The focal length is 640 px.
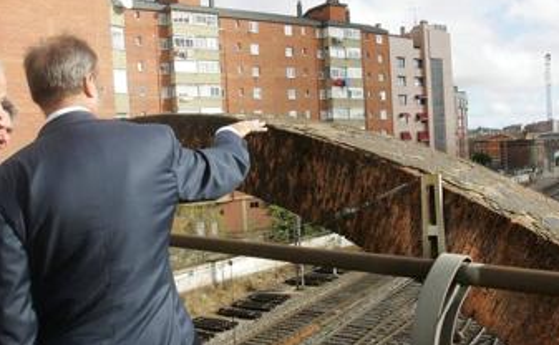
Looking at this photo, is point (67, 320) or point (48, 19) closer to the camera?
point (67, 320)

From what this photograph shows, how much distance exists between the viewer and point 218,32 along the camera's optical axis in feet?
166

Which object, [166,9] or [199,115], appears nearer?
[199,115]

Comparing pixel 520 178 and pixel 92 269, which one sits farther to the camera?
pixel 520 178

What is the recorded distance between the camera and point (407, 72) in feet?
221

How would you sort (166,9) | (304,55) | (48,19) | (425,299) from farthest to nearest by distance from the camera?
(304,55) → (166,9) → (48,19) → (425,299)

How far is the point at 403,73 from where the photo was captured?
2643 inches

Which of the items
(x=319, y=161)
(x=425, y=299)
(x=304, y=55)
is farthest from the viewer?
(x=304, y=55)

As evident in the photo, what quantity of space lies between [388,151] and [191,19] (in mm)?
46847

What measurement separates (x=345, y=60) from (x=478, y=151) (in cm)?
2835

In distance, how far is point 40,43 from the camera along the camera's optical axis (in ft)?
6.00

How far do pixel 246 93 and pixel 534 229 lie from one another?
166 ft

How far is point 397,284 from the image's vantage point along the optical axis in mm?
23841

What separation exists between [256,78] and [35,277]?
52942mm

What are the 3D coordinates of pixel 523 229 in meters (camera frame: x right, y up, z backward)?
(1.33, -0.31, -3.52)

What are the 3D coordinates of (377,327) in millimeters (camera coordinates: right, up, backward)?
(2765, -4379, -18215)

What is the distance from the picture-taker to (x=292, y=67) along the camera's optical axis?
56.8 m

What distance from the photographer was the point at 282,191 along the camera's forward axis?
14.8 ft

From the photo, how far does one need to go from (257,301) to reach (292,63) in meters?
36.2

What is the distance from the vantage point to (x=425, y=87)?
226 ft

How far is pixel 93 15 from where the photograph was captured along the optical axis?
31606 millimetres

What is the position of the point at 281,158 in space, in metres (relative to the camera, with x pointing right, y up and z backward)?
(0.01, 0.10, -4.48)

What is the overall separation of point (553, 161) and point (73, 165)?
79.2 meters
